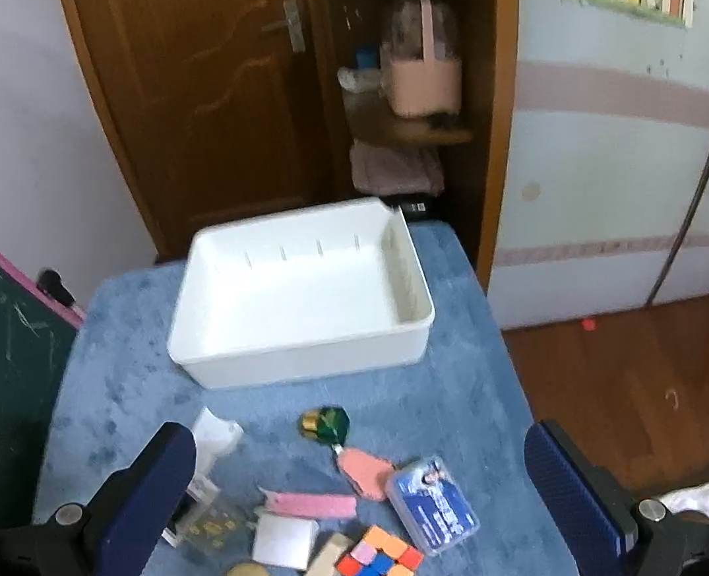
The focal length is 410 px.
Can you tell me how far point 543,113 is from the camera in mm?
761

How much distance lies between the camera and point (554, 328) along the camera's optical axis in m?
1.279

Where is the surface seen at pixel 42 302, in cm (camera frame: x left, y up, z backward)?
(63.3, -2.0, -64.9)

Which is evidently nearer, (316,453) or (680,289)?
(316,453)

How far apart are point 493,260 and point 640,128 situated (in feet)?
1.792

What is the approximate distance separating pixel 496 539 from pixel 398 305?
1.077 ft

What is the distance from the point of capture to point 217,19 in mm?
1061

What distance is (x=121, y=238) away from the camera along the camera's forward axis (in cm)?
137.4

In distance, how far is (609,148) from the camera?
81.9cm

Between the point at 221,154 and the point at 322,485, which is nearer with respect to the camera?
the point at 322,485

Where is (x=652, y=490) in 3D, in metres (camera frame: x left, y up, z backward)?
(-0.856, -0.569, -0.827)

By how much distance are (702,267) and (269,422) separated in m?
1.620

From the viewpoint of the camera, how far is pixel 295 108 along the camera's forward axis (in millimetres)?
1328

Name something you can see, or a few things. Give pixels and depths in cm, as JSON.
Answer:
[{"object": "pink strip", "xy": [313, 504], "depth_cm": 35.9}, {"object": "pink basket", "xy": [425, 80], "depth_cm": 84.8}, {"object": "colour cube", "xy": [379, 562], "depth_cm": 28.5}, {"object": "empty white bin", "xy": [303, 298], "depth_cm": 58.3}, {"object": "wooden door", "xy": [198, 41], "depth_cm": 110.4}, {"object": "white square", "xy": [285, 542], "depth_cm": 32.4}]

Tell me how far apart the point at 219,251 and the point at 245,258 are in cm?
4.3

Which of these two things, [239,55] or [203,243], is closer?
[203,243]

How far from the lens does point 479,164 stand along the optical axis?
87.5 centimetres

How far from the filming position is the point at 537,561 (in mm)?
300
